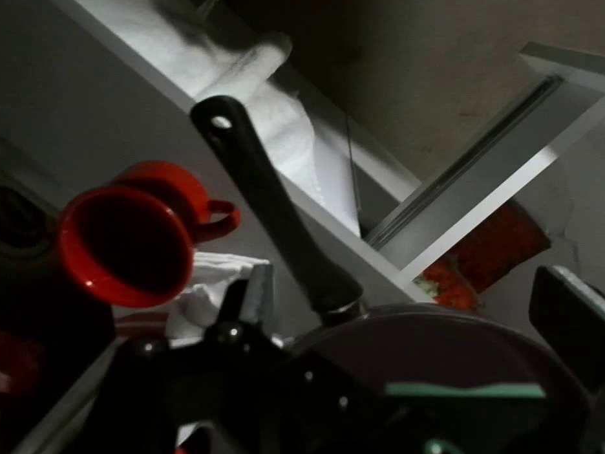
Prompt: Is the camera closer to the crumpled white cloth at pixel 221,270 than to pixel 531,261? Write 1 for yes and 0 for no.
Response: 1

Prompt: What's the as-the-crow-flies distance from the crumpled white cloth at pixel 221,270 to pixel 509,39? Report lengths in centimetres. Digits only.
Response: 117.9

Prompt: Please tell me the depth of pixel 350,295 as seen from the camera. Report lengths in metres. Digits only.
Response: 0.340

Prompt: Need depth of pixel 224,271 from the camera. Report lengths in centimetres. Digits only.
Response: 39.3

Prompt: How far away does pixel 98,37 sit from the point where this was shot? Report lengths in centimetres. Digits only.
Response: 34.4

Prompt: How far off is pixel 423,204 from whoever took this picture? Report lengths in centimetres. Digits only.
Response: 57.1

